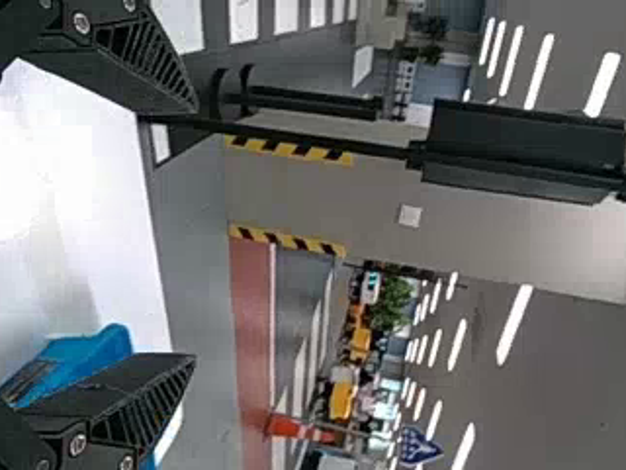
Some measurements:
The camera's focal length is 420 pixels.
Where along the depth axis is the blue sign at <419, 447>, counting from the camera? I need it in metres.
Roughly 4.879 metres from the viewpoint.
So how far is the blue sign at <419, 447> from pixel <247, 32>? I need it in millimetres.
Close to 4678 millimetres.
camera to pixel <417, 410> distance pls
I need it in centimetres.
831.6 centimetres from the camera.
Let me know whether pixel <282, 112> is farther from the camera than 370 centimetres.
No
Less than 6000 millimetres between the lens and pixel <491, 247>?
Yes
